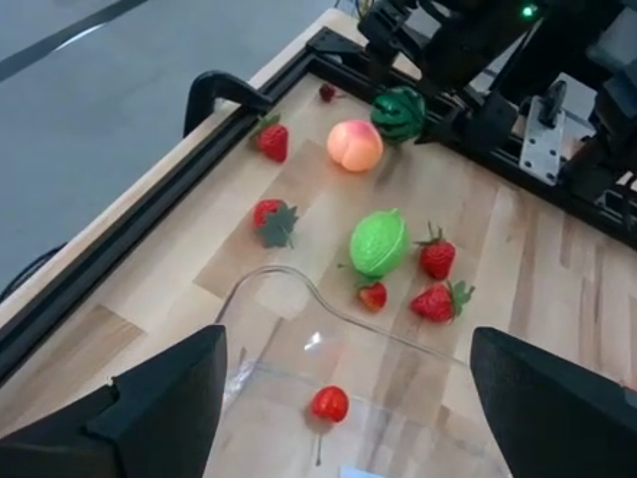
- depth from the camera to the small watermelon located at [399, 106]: 0.476 metres
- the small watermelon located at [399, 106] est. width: 0.055 metres
